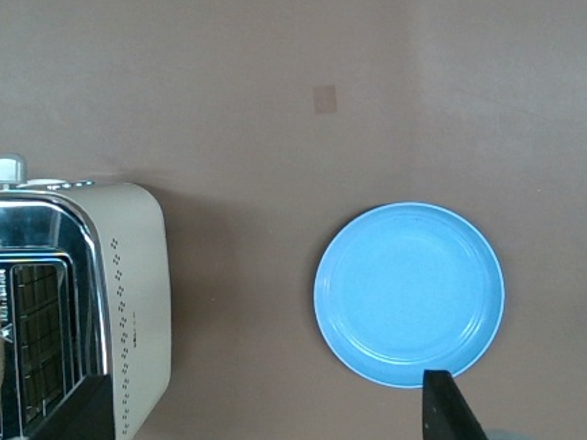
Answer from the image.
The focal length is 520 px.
The distance from the gripper fingertips to the toaster is what? Tell me briefly.

Close to 11 in.

The distance from the gripper fingertips to the blue plate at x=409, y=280 is what? Tell me briefly.

Close to 17 in.

